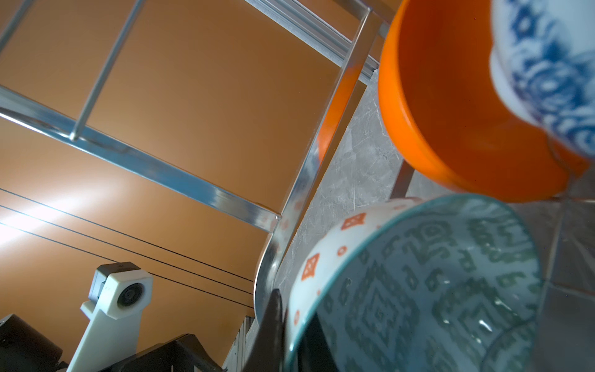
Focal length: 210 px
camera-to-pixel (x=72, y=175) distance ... 483 millimetres
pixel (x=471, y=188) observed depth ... 89 millimetres
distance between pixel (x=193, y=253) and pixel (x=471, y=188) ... 607 millimetres
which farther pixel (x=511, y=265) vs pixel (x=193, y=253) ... Pixel (x=193, y=253)
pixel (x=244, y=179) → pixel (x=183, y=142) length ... 168 millimetres
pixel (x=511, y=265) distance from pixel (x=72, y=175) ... 719 millimetres
